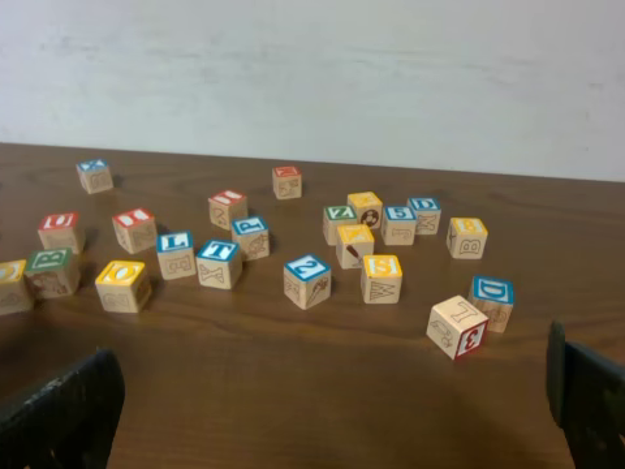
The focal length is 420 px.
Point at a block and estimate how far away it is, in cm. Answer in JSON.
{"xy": [456, 331], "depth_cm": 29.4}
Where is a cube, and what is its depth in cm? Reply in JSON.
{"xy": [1, 288], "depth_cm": 32.1}
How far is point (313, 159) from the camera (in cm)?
61.3
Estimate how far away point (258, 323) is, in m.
0.334
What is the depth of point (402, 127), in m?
0.579
